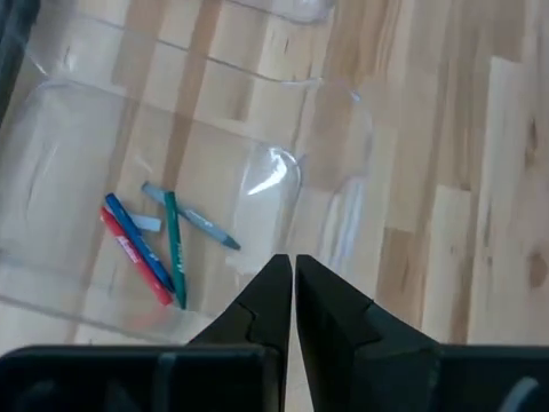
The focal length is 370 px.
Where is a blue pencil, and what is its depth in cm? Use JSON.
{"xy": [116, 206], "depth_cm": 27.7}
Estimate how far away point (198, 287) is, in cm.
28.6
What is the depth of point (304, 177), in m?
0.313
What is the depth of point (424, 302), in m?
0.314
